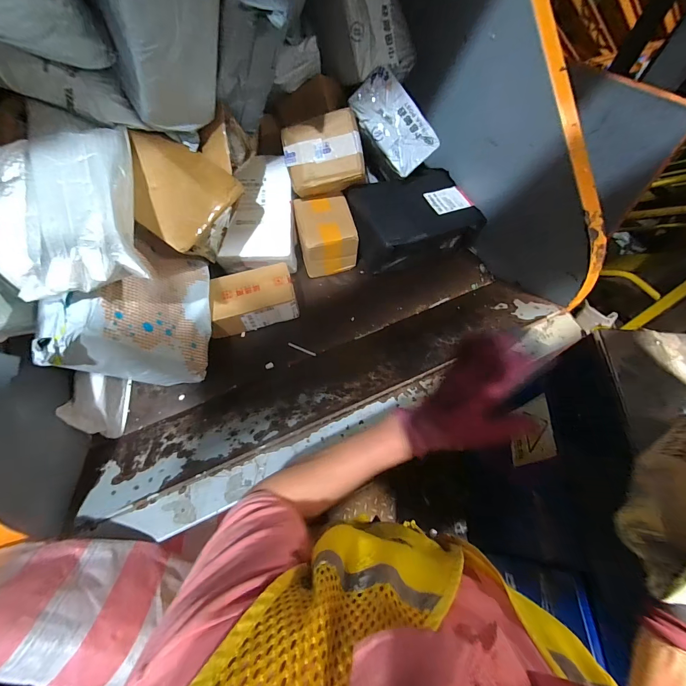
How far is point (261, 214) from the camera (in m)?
0.748
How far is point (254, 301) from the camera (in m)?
0.711
